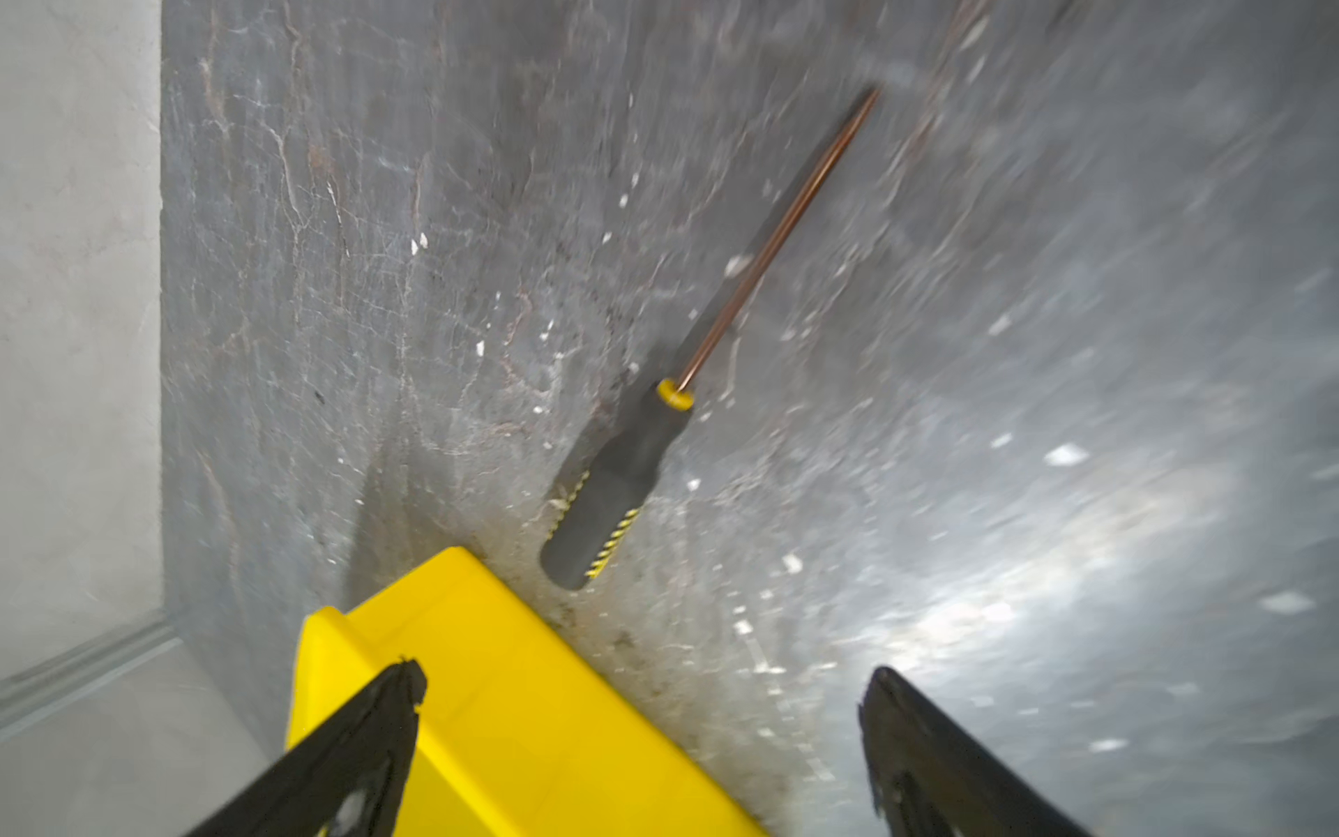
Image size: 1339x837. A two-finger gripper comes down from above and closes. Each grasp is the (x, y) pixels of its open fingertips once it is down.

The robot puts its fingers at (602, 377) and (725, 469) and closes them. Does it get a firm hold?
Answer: Yes

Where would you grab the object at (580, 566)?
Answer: [[583, 412], [702, 502]]

